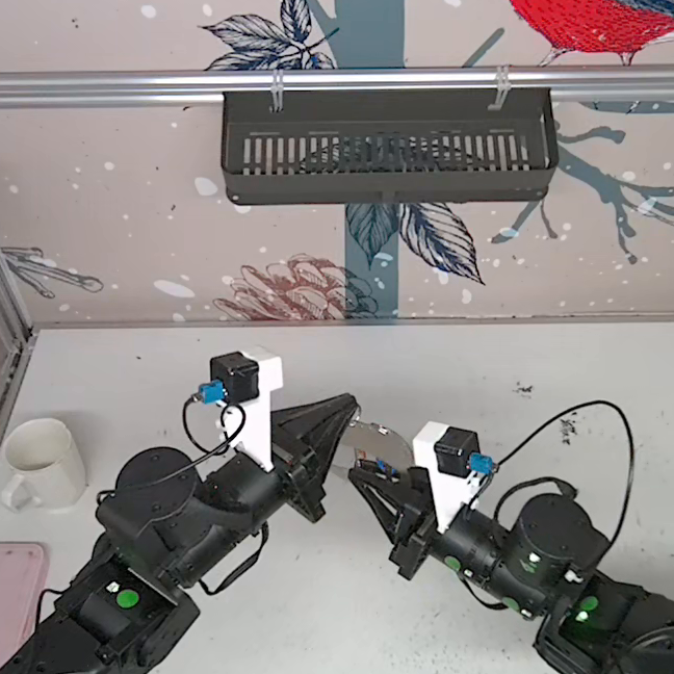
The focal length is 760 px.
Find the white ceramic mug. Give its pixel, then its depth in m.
(42, 456), 1.012 m
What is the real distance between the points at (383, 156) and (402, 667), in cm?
69.0
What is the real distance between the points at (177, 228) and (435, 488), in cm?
70.0
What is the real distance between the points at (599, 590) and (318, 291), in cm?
75.4
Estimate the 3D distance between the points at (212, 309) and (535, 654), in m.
0.745
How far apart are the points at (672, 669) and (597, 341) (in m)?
0.838
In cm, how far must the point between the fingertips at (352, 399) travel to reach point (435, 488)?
10.5
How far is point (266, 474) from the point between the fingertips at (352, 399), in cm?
10.9
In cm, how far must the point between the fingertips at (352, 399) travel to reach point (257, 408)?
11.4
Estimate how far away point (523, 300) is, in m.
1.268
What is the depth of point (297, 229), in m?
1.168
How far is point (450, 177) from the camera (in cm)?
108.9
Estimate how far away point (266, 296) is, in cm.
126.9
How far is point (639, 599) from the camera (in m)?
0.607
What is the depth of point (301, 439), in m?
0.606
